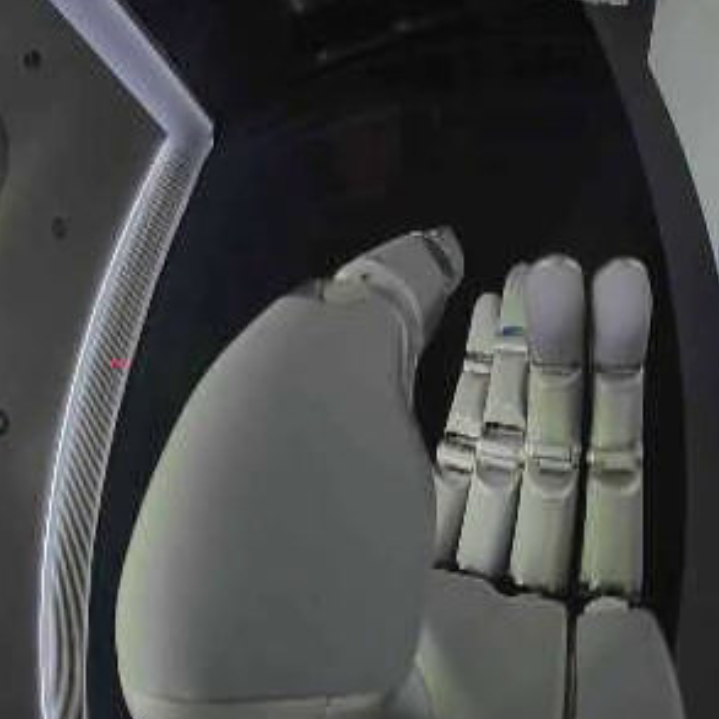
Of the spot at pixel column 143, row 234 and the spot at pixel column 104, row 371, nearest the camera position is the spot at pixel column 104, row 371.
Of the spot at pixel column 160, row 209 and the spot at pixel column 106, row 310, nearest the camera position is the spot at pixel column 106, row 310.
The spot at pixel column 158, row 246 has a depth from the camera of 48.7 inches.
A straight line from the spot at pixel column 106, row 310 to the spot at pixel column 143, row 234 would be 12.0 inches long.
